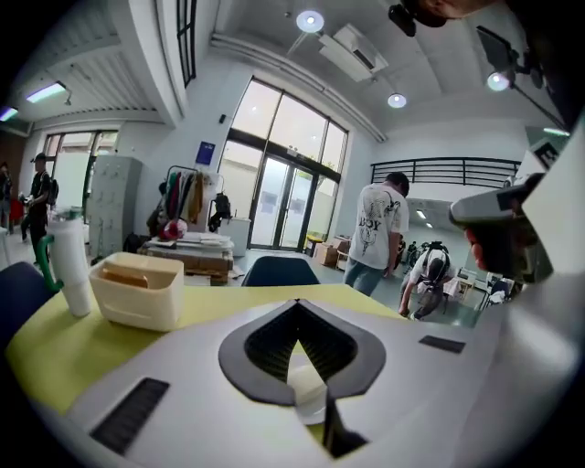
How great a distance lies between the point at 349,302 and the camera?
539mm

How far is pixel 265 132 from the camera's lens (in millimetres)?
2940

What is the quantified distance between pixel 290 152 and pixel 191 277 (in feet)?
11.387

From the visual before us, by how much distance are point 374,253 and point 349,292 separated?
0.561 metres

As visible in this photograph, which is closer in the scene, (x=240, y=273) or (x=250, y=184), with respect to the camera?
(x=240, y=273)

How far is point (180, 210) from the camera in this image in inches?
73.06

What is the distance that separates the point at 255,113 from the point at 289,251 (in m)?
3.772

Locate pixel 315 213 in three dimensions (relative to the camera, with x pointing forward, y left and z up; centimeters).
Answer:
(414.4, -66.1, 59.0)

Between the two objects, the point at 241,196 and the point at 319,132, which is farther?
the point at 319,132

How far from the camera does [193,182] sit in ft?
6.251

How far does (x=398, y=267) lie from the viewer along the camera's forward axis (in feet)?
16.702

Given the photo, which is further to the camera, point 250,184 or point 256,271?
point 250,184

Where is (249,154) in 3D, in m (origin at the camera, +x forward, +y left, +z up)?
(2.912, 1.058, 1.858)

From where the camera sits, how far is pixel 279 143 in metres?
3.167

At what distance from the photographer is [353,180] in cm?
422.7

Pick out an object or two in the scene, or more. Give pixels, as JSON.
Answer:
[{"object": "plate", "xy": [309, 395]}]

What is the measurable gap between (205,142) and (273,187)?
1.861m

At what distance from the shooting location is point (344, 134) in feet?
13.457
